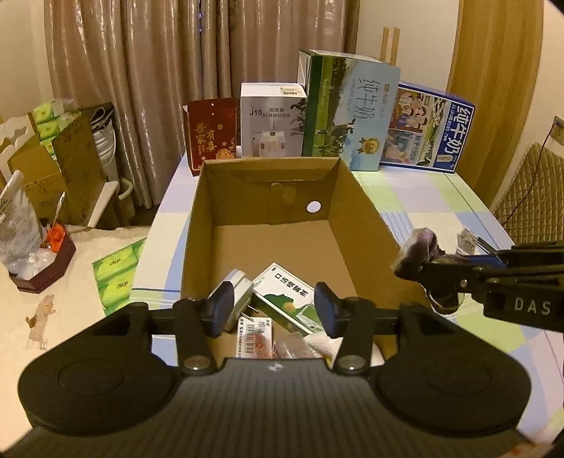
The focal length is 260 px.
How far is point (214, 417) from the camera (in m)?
0.042
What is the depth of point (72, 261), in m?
0.696
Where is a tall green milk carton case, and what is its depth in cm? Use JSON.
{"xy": [351, 91], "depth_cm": 48.4}
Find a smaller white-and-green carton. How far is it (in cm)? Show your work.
Location: (282, 296)
Edges: (277, 322), (304, 282)
Apparent span = sqrt((304 - 277)^2 + (322 - 282)^2) = 48 px
True span ≈ 6.2 cm
Distance from the camera = focal length * true span / apparent span = 260 * 6.2 / 48 = 33.6 cm
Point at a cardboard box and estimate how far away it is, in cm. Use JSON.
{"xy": [251, 220], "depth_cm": 45.6}
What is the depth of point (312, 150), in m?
0.576
